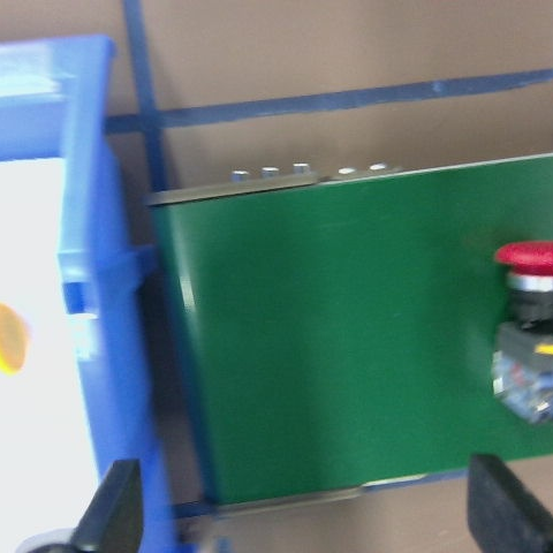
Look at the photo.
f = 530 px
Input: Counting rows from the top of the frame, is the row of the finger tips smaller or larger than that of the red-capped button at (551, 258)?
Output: larger
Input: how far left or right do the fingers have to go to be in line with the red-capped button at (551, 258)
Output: 4.6 inches right
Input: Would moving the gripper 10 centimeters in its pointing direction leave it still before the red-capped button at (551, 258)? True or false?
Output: false
